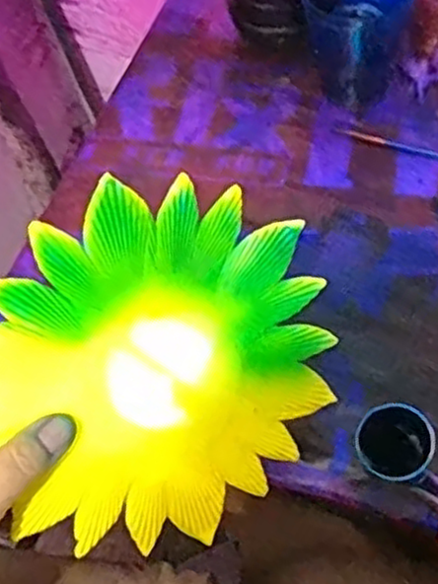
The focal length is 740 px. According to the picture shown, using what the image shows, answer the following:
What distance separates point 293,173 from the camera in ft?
1.676

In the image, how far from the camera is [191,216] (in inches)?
12.65

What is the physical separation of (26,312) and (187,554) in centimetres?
31.4

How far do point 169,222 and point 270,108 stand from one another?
254mm

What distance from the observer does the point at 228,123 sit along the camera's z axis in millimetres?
538

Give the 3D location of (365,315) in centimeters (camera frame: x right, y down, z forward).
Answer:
(9.1, 1.5, 45.1)

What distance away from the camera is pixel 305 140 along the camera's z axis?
525mm

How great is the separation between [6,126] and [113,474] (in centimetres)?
42.2

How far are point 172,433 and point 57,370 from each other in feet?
0.205

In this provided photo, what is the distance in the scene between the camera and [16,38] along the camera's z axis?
2.410 feet

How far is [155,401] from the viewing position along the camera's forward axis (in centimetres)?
33.8

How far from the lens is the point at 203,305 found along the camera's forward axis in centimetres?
33.6

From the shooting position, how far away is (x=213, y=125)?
537 mm

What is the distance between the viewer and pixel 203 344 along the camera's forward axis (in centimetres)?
34.0

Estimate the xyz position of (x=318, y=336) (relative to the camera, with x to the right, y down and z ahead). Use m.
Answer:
(0.049, 0.022, 0.358)

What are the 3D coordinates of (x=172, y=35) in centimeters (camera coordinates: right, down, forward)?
(-3.5, -19.9, 58.9)

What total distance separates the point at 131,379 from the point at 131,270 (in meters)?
0.050
